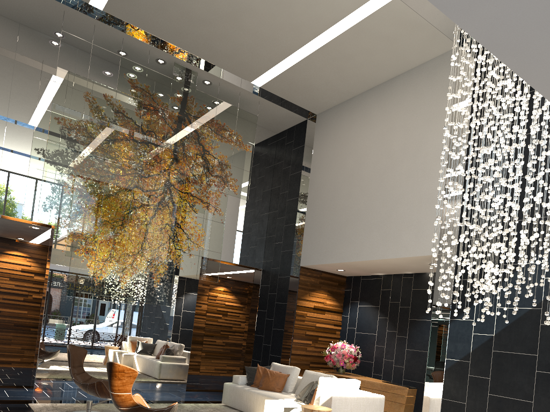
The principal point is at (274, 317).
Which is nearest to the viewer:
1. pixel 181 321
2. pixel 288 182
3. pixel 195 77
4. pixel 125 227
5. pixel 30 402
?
pixel 30 402

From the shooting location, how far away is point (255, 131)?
30.0 feet

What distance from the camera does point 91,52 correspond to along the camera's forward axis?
8130 millimetres

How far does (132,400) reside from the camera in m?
4.66

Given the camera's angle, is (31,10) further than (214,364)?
No

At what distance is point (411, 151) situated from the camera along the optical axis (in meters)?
7.39

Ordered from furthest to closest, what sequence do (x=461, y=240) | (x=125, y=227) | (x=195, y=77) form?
(x=195, y=77) → (x=125, y=227) → (x=461, y=240)

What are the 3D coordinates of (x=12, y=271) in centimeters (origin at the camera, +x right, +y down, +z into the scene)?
(-576, -100, 1015)

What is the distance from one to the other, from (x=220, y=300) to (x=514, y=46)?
37.5 feet

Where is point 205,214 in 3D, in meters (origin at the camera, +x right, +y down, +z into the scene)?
(-1.28, -1.91, 8.59)

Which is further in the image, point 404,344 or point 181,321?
point 181,321

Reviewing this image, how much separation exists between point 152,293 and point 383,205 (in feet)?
13.8

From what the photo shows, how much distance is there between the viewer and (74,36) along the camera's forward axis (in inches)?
282

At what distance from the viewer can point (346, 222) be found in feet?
27.6

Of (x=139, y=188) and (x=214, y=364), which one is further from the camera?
(x=214, y=364)

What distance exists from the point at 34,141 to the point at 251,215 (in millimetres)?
4368

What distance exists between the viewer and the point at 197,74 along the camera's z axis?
8386 millimetres

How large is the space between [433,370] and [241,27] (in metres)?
5.86

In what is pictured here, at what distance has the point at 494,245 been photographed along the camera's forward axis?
15.7 ft

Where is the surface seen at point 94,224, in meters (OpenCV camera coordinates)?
(-2.90, -1.49, 7.44)

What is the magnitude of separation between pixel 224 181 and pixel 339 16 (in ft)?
11.0

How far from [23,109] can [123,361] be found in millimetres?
4581

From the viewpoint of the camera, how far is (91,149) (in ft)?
24.2
